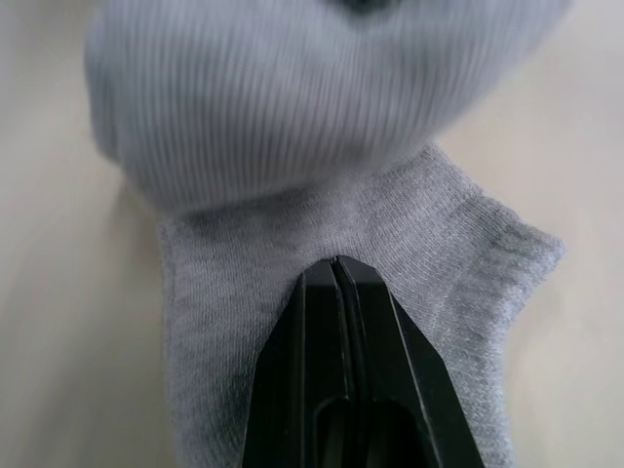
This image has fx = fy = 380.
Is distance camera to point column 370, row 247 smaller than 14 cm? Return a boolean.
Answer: True
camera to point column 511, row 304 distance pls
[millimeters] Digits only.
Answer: 86
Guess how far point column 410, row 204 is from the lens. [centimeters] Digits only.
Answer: 10.0
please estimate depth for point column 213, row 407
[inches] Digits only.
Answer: 2.9
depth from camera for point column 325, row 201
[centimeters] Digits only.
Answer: 9.7
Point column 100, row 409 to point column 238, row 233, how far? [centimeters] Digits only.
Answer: 4.8
